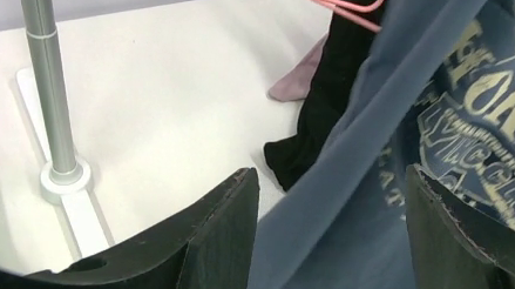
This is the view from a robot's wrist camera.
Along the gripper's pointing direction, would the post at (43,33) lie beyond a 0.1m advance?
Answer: yes
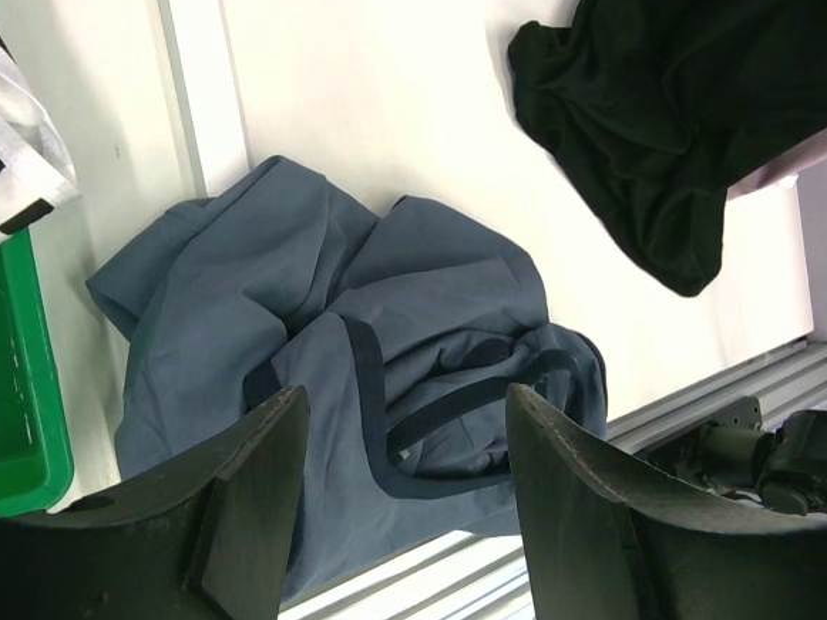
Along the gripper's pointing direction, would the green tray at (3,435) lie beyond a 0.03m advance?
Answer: yes
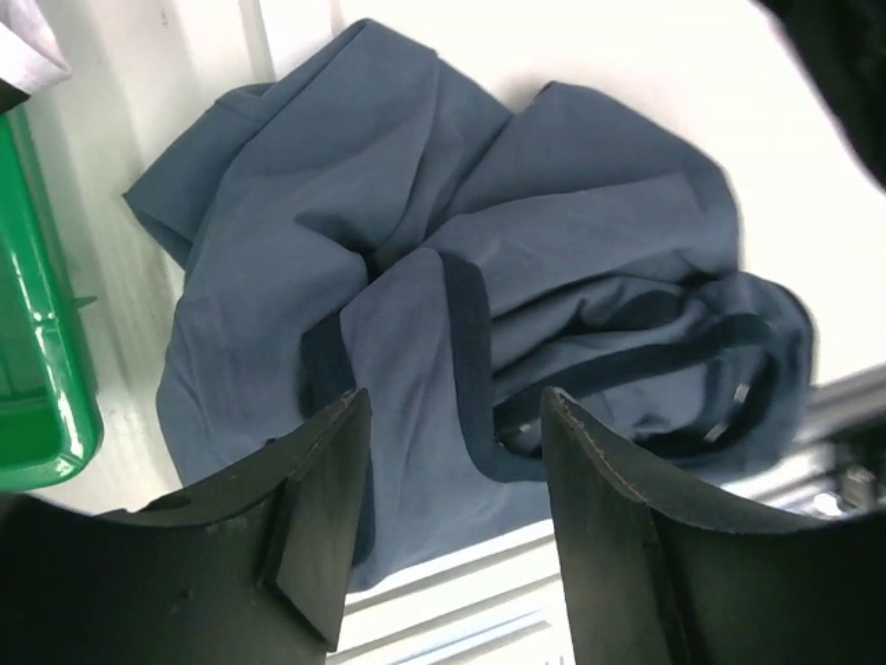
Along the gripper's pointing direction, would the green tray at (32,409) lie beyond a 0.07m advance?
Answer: no
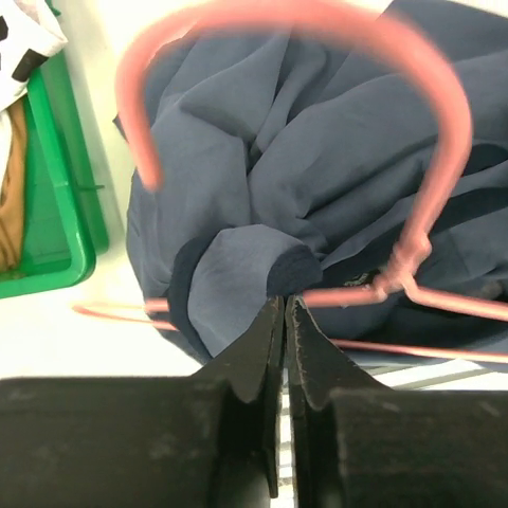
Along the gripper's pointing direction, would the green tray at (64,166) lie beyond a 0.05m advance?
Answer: yes
